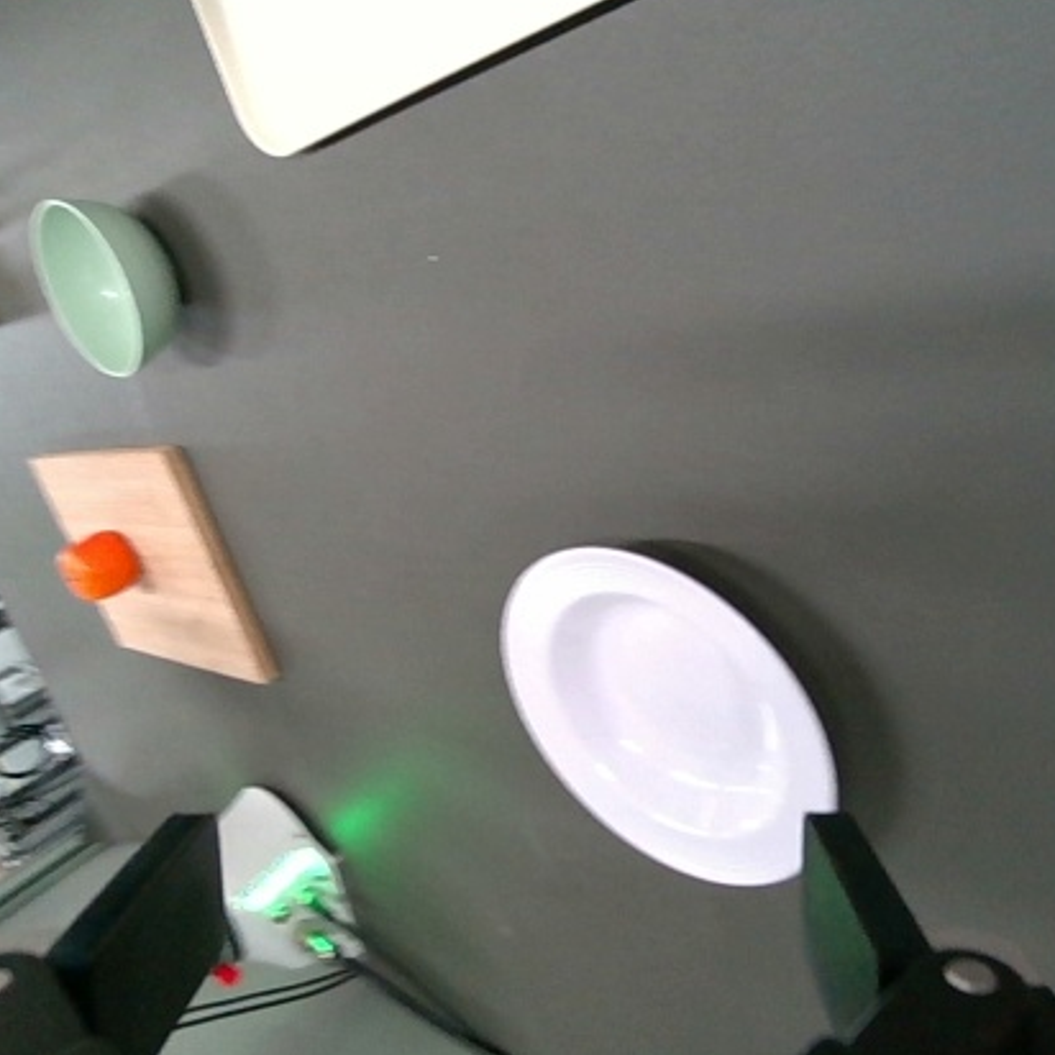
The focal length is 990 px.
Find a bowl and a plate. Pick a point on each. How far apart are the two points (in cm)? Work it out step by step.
Bowl: at (103, 270), depth ~ 75.1 cm
Plate: at (661, 705), depth ~ 58.9 cm
Offset in the image plane ~ 50.5 cm
Depth offset = 75.1 - 58.9 = 16.2 cm
Total distance = sqrt(offset in the image plane**2 + depth offset**2) = sqrt(50.5**2 + 16.2**2) = 53.0 cm
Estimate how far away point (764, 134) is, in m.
0.41
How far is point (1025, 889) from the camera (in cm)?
48.3
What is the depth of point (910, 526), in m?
0.44
